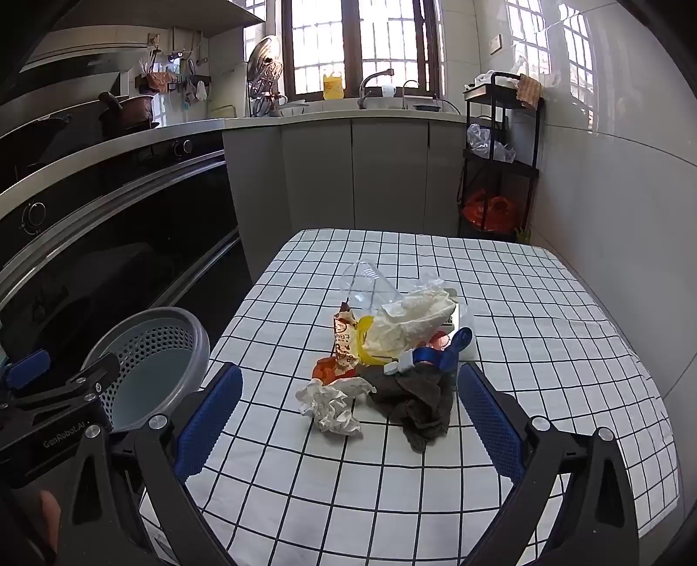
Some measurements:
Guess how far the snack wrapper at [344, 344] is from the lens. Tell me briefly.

The snack wrapper at [344, 344] has a depth from the camera of 0.313 m.

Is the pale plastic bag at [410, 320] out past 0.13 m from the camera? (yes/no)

Yes.

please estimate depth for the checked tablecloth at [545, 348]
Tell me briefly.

The checked tablecloth at [545, 348] is at a depth of 0.313 m.

